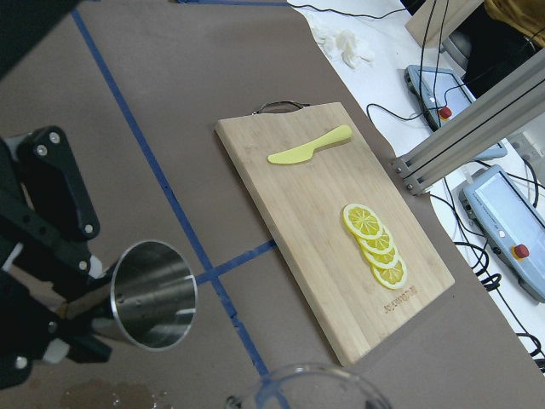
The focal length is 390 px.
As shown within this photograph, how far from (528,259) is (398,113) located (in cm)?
43.1

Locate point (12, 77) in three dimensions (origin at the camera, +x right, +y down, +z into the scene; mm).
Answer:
(-275, -132, 412)

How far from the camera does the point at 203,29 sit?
594mm

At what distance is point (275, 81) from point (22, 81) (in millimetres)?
342

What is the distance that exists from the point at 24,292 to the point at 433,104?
99.5 centimetres

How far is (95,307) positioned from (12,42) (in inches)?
7.36

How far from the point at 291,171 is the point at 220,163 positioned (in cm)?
9.3

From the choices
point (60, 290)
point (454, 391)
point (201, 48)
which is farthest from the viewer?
point (201, 48)

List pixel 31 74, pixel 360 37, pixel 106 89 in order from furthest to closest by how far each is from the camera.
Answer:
pixel 360 37
pixel 106 89
pixel 31 74

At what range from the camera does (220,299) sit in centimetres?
40.5

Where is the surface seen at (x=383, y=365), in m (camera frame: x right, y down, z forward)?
(0.129, 0.190, 0.462)

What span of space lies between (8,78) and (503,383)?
28.21 inches

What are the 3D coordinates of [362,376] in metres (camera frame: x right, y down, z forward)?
(0.100, 0.194, 0.442)

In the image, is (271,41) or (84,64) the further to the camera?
(271,41)

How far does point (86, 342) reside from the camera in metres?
0.201

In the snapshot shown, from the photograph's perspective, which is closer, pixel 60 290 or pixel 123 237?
pixel 60 290

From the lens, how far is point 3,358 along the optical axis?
16.2 centimetres

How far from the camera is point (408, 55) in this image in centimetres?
111.6

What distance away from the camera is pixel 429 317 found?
533mm

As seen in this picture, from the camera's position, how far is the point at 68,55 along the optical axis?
0.459 m

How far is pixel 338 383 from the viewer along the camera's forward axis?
0.425 m

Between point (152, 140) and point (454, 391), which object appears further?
point (454, 391)

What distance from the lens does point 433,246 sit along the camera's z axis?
57.8 centimetres
